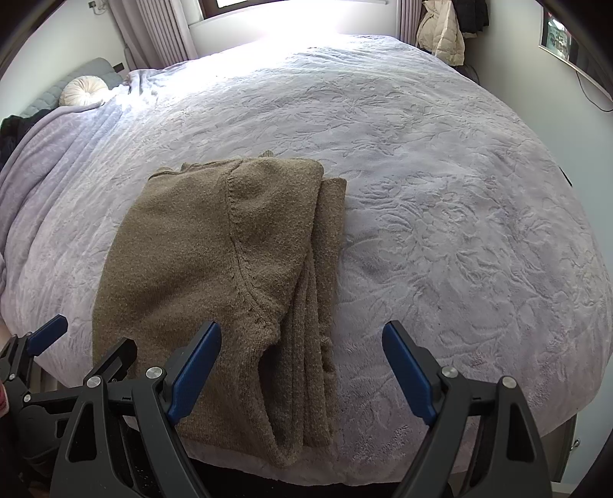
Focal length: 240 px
closer one (the surface at x=277, y=151, the surface at x=394, y=338):
The surface at x=394, y=338.
the lilac bedspread located at x=459, y=230 camera distance:
188 millimetres.
closer: the surface at x=228, y=74 or the surface at x=445, y=232:
The surface at x=445, y=232.
distance from camera to the surface at x=251, y=370:
108 millimetres.
